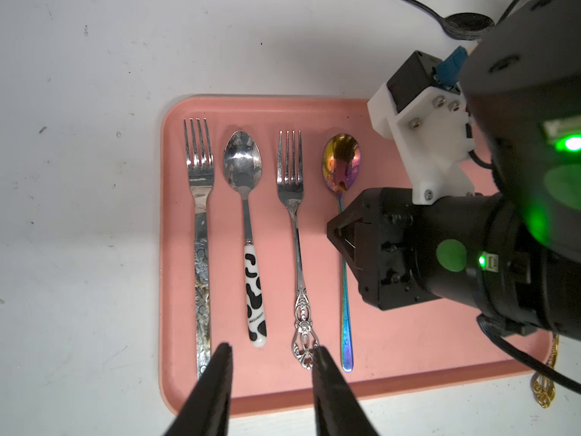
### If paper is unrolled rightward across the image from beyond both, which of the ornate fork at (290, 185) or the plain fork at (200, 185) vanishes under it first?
The plain fork

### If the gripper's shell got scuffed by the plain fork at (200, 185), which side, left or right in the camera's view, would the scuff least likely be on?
Right

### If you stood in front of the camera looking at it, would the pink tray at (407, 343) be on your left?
Yes

